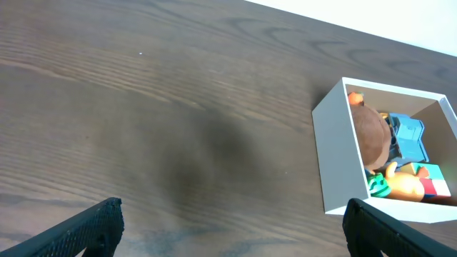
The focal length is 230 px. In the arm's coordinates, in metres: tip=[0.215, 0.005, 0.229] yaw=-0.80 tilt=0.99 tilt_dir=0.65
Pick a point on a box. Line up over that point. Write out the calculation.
Box: pixel (425, 106)
Where the gripper would land: (194, 245)
Error right in the picture ~ 0.366 m
Error up in the picture ~ 0.210 m
Picture right, in the arm's axes = (cos(yaw), sin(yaw)) = (cos(-0.80), sin(-0.80)) = (0.697, -0.717)
Picture up, in the arm's axes = (-sin(yaw), cos(yaw)) = (0.717, 0.697)
Move = error right * picture right + error up * picture up = 0.366 * (0.697, -0.717) + 0.210 * (0.717, 0.697) = (0.406, -0.116) m
Target = tip + move = (0.215, 0.005) + (0.406, -0.116) = (0.621, -0.111) m
Distance to move = sqrt(0.406**2 + (-0.116)**2) = 0.422 m
Lined up before the move (within 0.02 m)? 0.422 >= 0.02, so no
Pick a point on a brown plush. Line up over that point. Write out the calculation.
Brown plush: pixel (370, 124)
Where the gripper would land: (194, 245)
Error right in the picture ~ 0.230 m
Error up in the picture ~ 0.152 m
Picture right, in the arm's axes = (cos(yaw), sin(yaw)) = (cos(-0.80), sin(-0.80)) = (0.697, -0.717)
Picture up, in the arm's axes = (-sin(yaw), cos(yaw)) = (0.717, 0.697)
Move = error right * picture right + error up * picture up = 0.230 * (0.697, -0.717) + 0.152 * (0.717, 0.697) = (0.269, -0.059) m
Target = tip + move = (0.215, 0.005) + (0.269, -0.059) = (0.484, -0.054) m
Distance to move = sqrt(0.269**2 + (-0.059)**2) = 0.275 m
Lined up before the move (within 0.02 m)? 0.275 >= 0.02, so no
